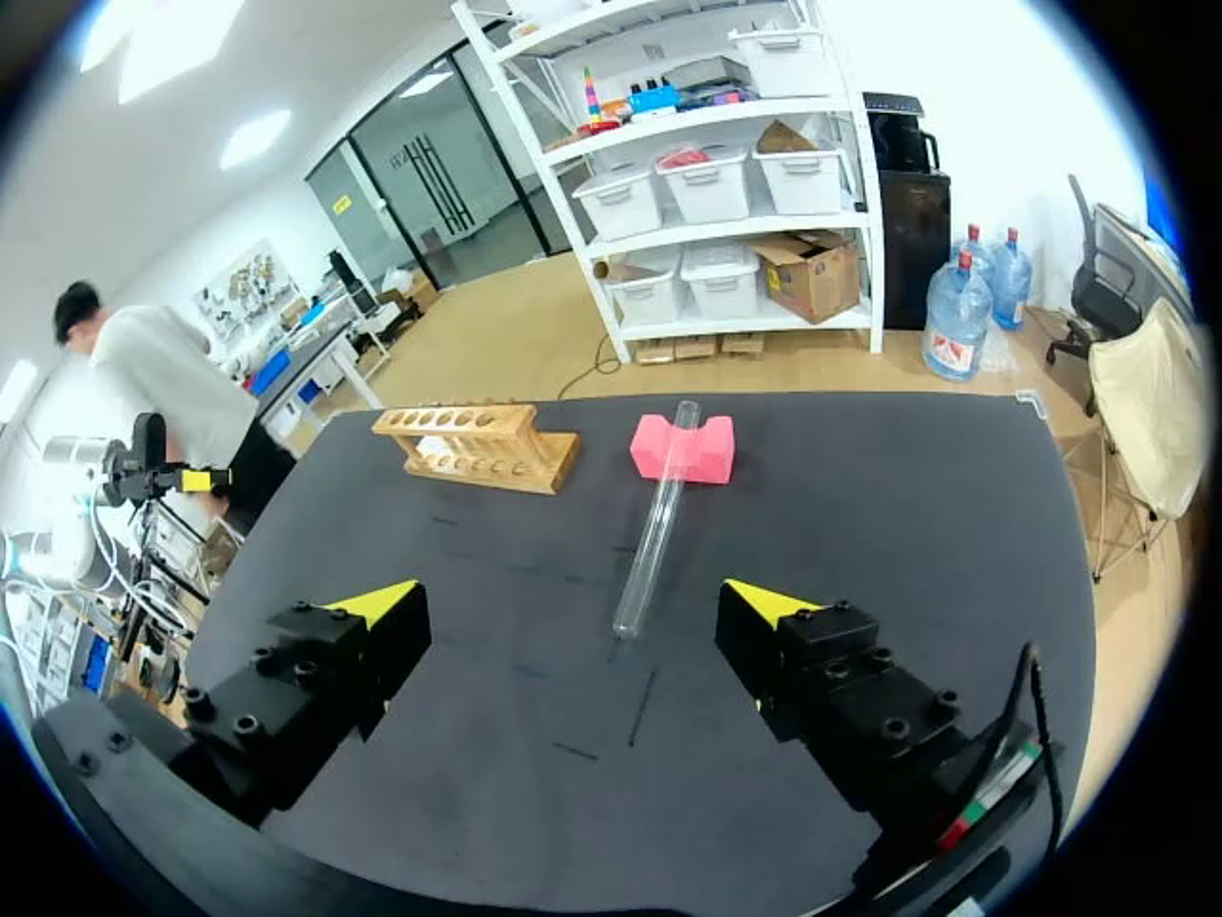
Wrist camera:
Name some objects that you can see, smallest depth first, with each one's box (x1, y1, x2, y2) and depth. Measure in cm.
- pink test tube holder: [630, 415, 735, 483], 30.3 cm
- wooden test tube rack: [372, 403, 579, 495], 41.5 cm
- white plastic bin: [752, 149, 852, 216], 95.0 cm
- white plastic bin: [655, 145, 748, 224], 109.1 cm
- white metal shelf: [586, 195, 869, 260], 111.5 cm
- brown cardboard box: [752, 231, 859, 323], 116.5 cm
- white plastic bin: [573, 164, 663, 241], 124.5 cm
- white plastic bin: [680, 243, 760, 319], 136.2 cm
- white metal shelf: [621, 294, 873, 340], 140.7 cm
- white plastic bin: [605, 248, 685, 325], 155.8 cm

